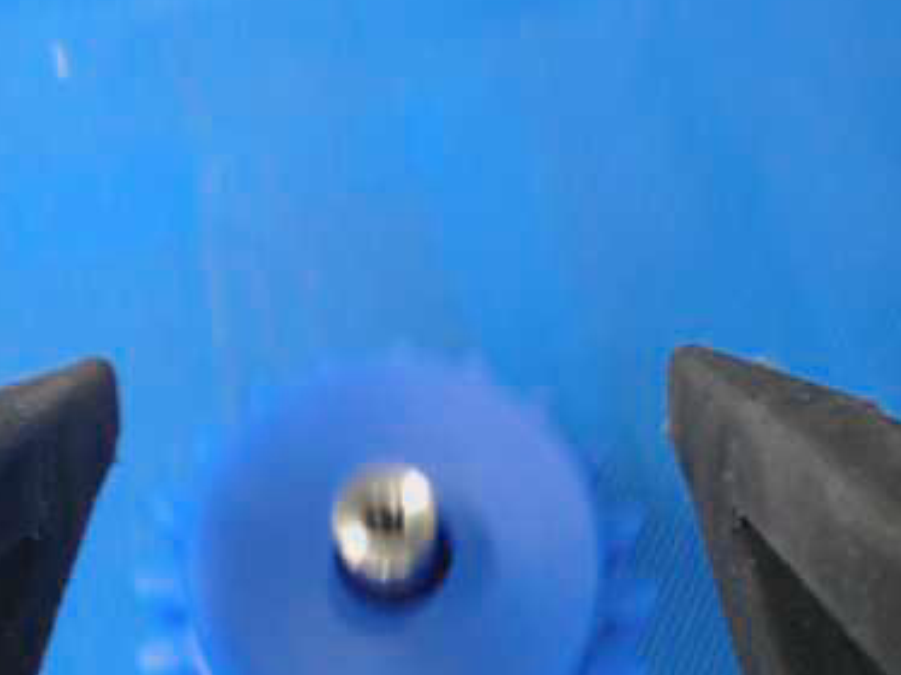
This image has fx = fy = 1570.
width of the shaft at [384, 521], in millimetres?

Around 12 millimetres

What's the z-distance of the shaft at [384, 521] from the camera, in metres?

Around 0.177 metres

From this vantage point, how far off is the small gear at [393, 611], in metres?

Around 0.176 metres

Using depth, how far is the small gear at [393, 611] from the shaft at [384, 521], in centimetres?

Around 1.0 centimetres

